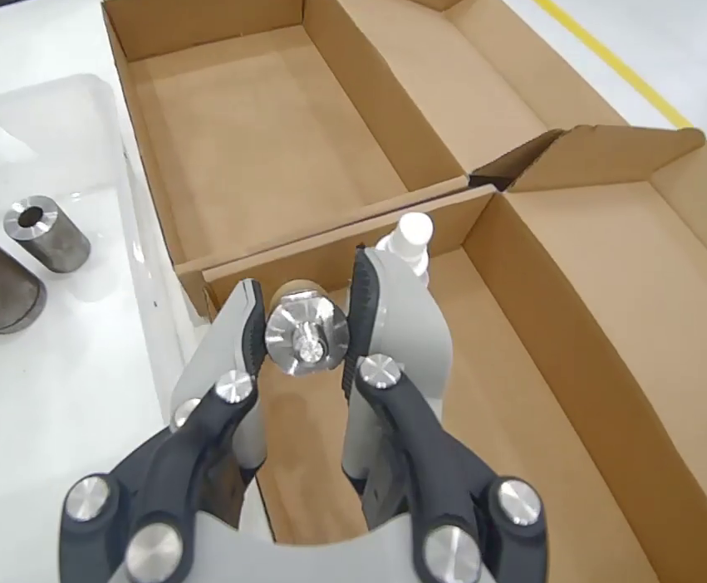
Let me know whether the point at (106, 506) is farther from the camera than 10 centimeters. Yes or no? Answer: No
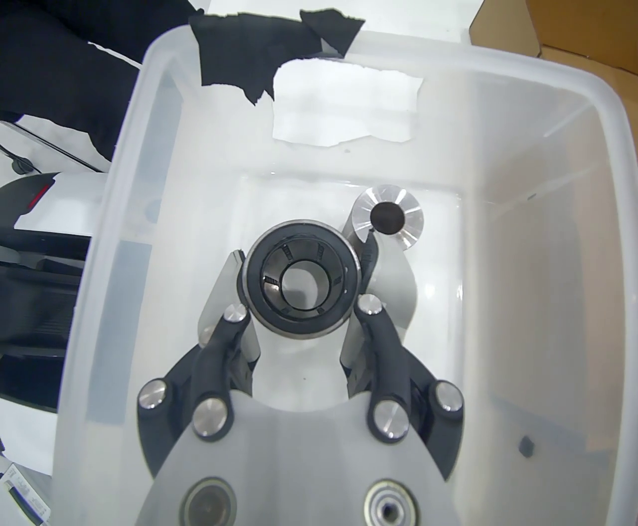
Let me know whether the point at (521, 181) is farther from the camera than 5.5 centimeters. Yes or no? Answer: Yes
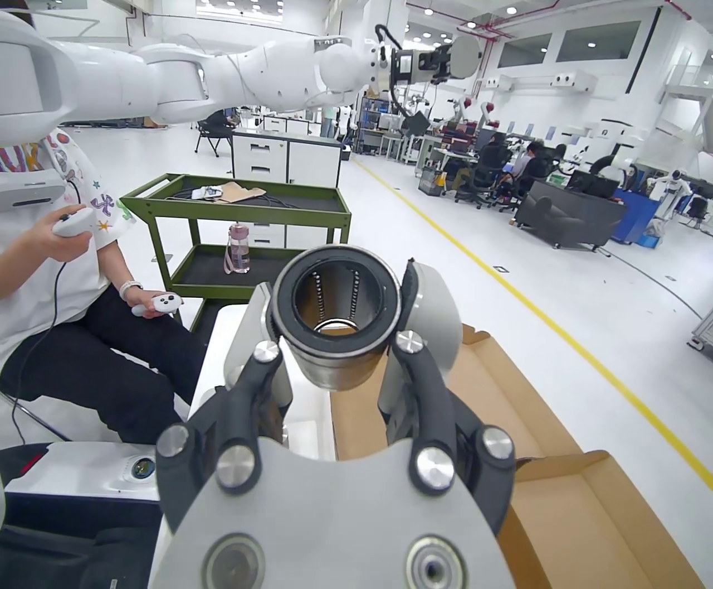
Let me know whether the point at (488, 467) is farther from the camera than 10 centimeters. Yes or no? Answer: No
